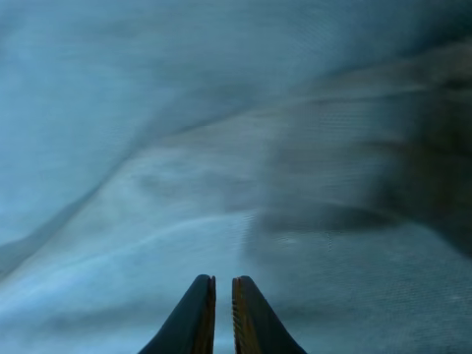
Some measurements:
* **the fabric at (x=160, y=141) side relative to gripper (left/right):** left
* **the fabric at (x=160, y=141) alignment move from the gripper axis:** left: 2.6 centimetres, up: 2.9 centimetres
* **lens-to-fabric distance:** 13.3 centimetres
